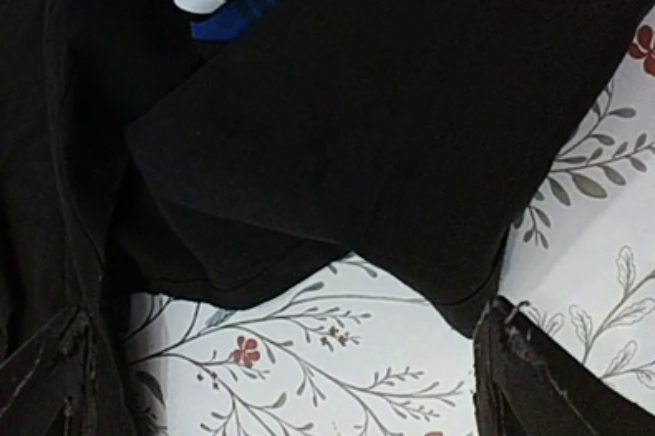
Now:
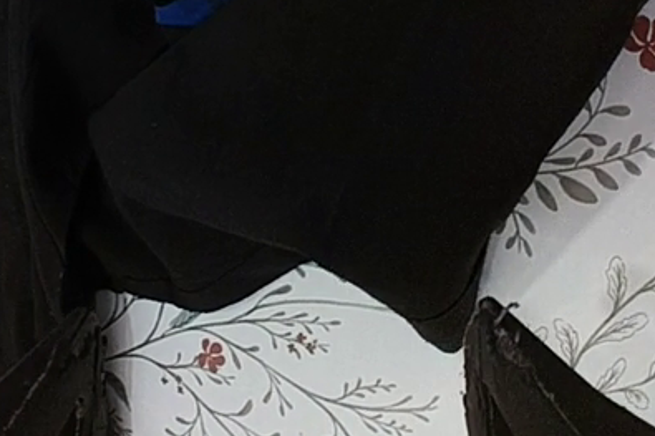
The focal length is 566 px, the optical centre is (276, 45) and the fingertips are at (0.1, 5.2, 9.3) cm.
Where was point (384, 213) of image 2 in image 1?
[417, 205]
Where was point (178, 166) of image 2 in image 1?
[223, 170]
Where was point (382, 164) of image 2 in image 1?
[415, 163]
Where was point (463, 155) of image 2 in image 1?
[487, 152]
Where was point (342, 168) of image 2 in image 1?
[379, 167]
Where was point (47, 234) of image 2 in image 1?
[86, 239]
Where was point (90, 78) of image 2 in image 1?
[128, 90]
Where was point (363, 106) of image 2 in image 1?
[396, 112]
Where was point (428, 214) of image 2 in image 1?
[457, 205]
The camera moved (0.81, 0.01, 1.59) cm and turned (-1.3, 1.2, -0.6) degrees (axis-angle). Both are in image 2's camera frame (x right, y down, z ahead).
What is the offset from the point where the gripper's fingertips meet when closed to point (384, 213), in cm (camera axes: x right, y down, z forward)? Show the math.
In image 1: (417, 205)
Lens distortion: too large to triangulate
Depth by eye ≈ 12.7 cm
Right of the camera ≈ 2.5 cm
Down from the camera ≈ 3.9 cm
From the fingertips = (right, down, depth) - fingertips = (2.5, 3.9, 12.7) - (0.1, 5.2, 9.3) = (2.4, -1.3, 3.4) cm
If I closed now, would that point be between the fingertips? no
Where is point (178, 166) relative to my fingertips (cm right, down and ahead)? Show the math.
In image 1: (223, 170)
Lens distortion: small
Without the rotation = (223, 170) rotated by (1.3, -1.2, 0.6) degrees = (210, 156)
Parallax in x = 210 - 178 = 32 px
Pixels from centre = 210 - 276 = -66 px
Depth = (focal length · move right - pixels from centre · move ahead) / parallax = (566 · 0.81 - (-66) · 1.59) / 32 = (458.46 - (-104.94)) / 32 = 563.4 / 32 = 17.6 cm
Right of the camera = (x - centre x) · depth / focal length = (178 - 276) · 17.6 / 566 = -3.0 cm
Down from the camera = (y - centre y) · depth / focal length = (166 - 45) · 17.6 / 566 = 3.8 cm
From the fingertips = (right, down, depth) - fingertips = (-3.0, 3.8, 17.6) - (0.1, 5.2, 9.3) = (-3.1, -1.4, 8.3) cm
If I closed now, would that point be between the fingertips? no
